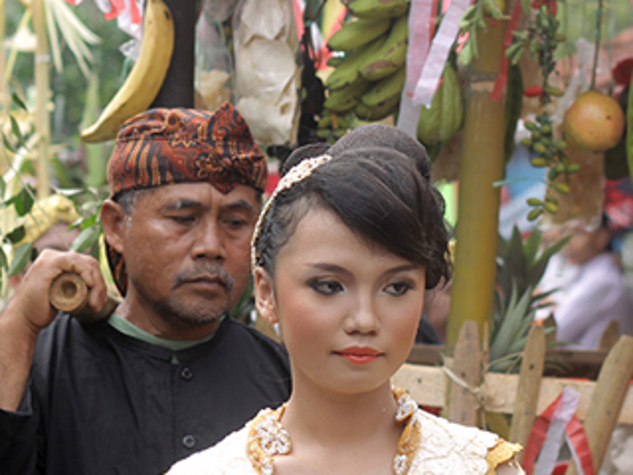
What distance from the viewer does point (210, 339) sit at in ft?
10.5

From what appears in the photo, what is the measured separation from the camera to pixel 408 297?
2.13 meters

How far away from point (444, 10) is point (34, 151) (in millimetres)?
1532

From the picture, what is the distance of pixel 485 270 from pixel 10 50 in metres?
2.53

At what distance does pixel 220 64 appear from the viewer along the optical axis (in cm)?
392

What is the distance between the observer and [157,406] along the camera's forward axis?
309 centimetres

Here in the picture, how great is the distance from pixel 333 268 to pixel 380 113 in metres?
2.01

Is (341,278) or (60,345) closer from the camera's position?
(341,278)

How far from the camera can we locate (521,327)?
434 centimetres

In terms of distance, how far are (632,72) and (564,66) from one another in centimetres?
50

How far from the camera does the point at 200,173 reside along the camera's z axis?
10.1 feet

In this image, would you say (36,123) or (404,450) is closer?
(404,450)

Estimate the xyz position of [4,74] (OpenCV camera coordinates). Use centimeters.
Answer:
(-108, -57, 531)

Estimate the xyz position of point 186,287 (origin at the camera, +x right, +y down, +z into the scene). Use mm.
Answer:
(-258, 101, 3047)

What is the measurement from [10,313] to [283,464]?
0.98 meters

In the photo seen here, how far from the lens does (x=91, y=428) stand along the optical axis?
10.1ft

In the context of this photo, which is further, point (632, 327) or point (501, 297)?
point (632, 327)

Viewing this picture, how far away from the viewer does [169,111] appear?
315 centimetres

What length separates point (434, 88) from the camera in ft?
11.7

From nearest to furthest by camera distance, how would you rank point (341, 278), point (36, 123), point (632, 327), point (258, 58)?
point (341, 278) < point (258, 58) < point (36, 123) < point (632, 327)

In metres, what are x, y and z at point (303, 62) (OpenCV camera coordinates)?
(-0.03, -0.48, 4.12)

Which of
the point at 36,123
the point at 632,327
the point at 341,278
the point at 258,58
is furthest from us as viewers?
the point at 632,327

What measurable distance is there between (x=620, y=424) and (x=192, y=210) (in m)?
1.50
